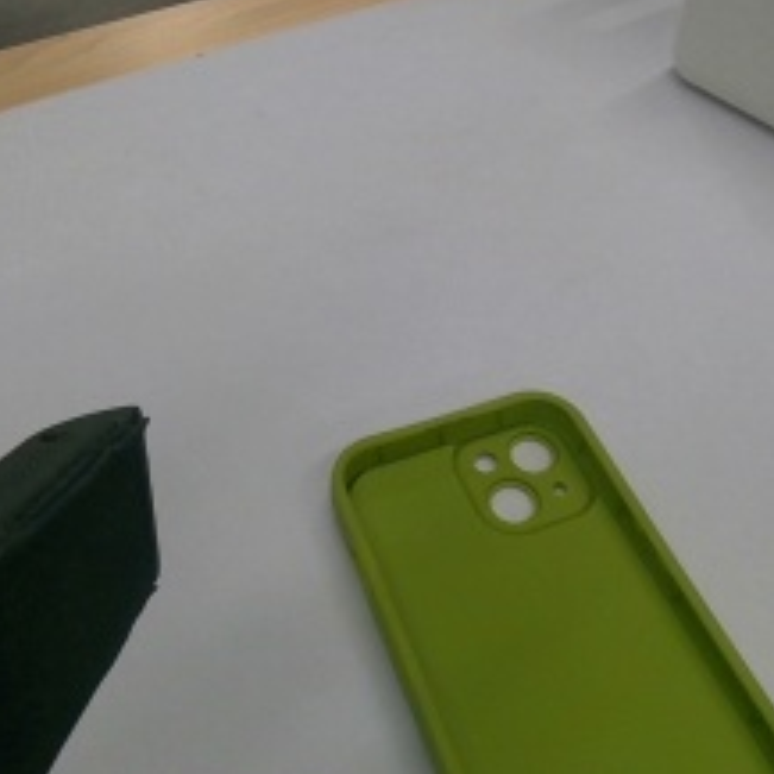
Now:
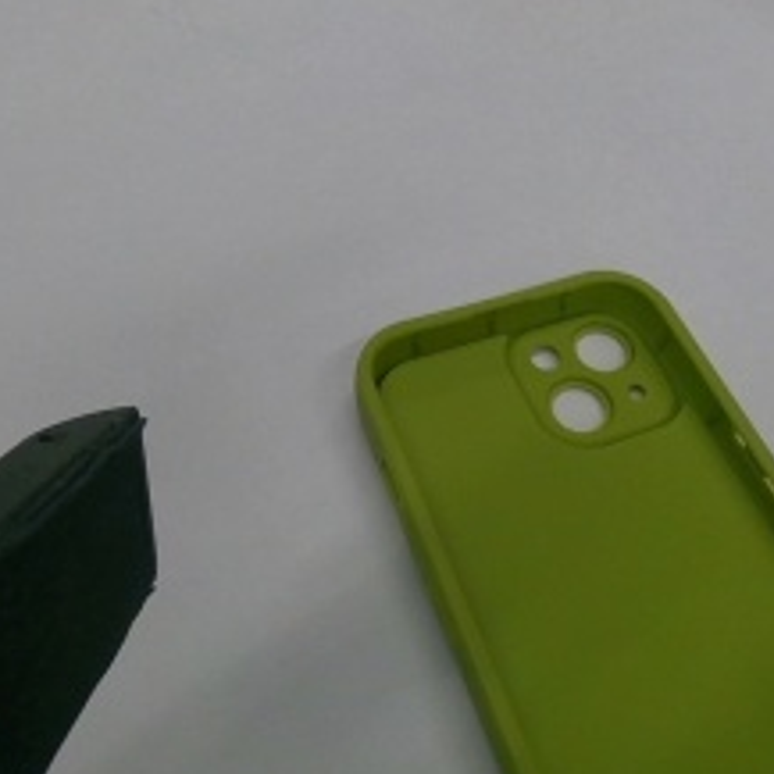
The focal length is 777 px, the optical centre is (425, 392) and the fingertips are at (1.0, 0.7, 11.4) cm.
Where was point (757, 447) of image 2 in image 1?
[653, 534]
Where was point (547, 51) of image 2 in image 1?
[489, 207]
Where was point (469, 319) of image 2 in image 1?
[423, 432]
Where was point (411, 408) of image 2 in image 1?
[375, 505]
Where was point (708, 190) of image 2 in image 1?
[620, 321]
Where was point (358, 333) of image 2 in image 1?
[333, 446]
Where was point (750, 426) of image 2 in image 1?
[647, 516]
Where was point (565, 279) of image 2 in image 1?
[501, 398]
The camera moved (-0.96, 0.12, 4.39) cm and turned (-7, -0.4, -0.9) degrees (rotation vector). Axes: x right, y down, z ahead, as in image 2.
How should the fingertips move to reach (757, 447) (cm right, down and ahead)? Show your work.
Same point in image 1: (653, 534)
Lens distortion: small
Corrected for the turn = (653, 534) rotated by (7, 0.4, 0.9) degrees = (654, 441)
Shift in x = 654 - 757 = -103 px
Pixels from centre = 654 - 425 = 229 px
Depth = (focal length * move right - pixels from centre * move ahead) / shift = (777 * (-0.96) - 229 * 4.39) / (-103) = (-745.92 - 1005.31) / (-103) = -1751.23 / (-103) = 17.0 cm
Right of the camera = (x - centre x) * depth / focal length = (757 - 425) * 17.0 / 777 = 7.3 cm
Down from the camera = (y - centre y) * depth / focal length = (447 - 392) * 17.0 / 777 = 1.2 cm
From the fingertips = (right, down, depth) - fingertips = (7.3, 1.2, 17.0) - (1.0, 0.7, 11.4) = (6.3, 0.5, 5.6) cm
Between the fingers? no
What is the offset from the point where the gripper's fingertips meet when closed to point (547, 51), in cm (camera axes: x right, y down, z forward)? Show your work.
Same point in image 1: (489, 207)
Lens distortion: small
Corrected for the turn = (489, 207) rotated by (7, 0.4, 0.9) degrees = (501, 104)
Shift in y = 104 - 51 = 53 px
Pixels from centre = 104 - 392 = -288 px
Depth = (focal length * move down - pixels from centre * move ahead) / shift = (777 * 0.12 - (-288) * 4.39) / 53 = (93.24 - (-1264.32)) / 53 = 1357.56 / 53 = 25.6 cm
Right of the camera = (x - centre x) * depth / focal length = (547 - 425) * 25.6 / 777 = 4.0 cm
Down from the camera = (y - centre y) * depth / focal length = (51 - 392) * 25.6 / 777 = -11.2 cm
From the fingertips = (right, down, depth) - fingertips = (4.0, -11.2, 25.6) - (1.0, 0.7, 11.4) = (3.0, -11.9, 14.2) cm
Between the fingers? no
